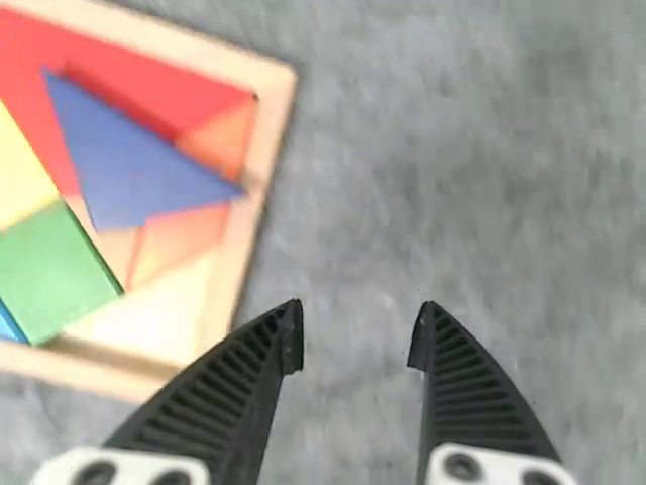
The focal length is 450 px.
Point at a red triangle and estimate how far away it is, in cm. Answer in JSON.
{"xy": [167, 98], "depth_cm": 14.6}
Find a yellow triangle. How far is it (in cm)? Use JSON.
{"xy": [27, 189], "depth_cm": 14.7}
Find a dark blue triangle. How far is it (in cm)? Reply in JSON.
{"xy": [135, 177], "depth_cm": 14.5}
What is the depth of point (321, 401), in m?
0.17
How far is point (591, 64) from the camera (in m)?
0.16
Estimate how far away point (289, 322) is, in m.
0.12
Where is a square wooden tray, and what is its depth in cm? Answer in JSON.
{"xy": [102, 361], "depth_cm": 16.4}
